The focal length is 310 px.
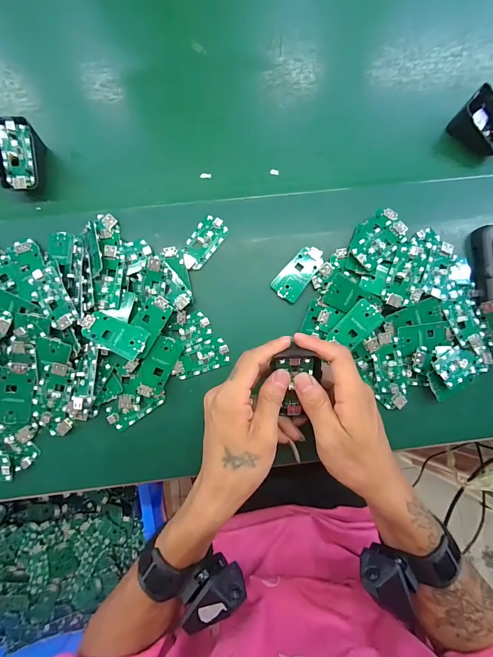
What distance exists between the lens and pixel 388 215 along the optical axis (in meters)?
0.340

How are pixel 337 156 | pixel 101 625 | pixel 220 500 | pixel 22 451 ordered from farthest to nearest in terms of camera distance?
1. pixel 337 156
2. pixel 22 451
3. pixel 101 625
4. pixel 220 500

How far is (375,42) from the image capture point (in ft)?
1.317

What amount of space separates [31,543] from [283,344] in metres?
0.724

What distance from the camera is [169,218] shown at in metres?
0.358

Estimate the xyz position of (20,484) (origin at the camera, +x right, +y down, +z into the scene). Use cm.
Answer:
(-23.5, 16.3, 33.6)

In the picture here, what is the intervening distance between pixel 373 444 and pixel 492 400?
196 millimetres

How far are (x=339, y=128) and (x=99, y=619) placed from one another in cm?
57.1

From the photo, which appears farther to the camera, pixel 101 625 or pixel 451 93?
pixel 451 93

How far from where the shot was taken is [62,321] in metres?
0.320

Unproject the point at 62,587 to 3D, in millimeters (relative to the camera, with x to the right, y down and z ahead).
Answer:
(-362, 514, 630)

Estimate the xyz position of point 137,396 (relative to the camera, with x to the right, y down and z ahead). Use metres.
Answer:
(-0.113, 0.071, 0.333)

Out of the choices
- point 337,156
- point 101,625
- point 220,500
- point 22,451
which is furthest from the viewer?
point 337,156

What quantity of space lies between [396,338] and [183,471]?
0.869ft

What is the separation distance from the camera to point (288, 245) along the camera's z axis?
346 mm

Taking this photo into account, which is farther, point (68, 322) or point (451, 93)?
point (451, 93)

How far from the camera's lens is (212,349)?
34.2 centimetres

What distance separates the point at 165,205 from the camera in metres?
0.364

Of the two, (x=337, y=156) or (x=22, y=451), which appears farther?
(x=337, y=156)

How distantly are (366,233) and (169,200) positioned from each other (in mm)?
224

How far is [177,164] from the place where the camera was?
381 millimetres

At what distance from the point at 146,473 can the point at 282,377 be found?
18.3 centimetres

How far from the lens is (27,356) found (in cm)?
32.0
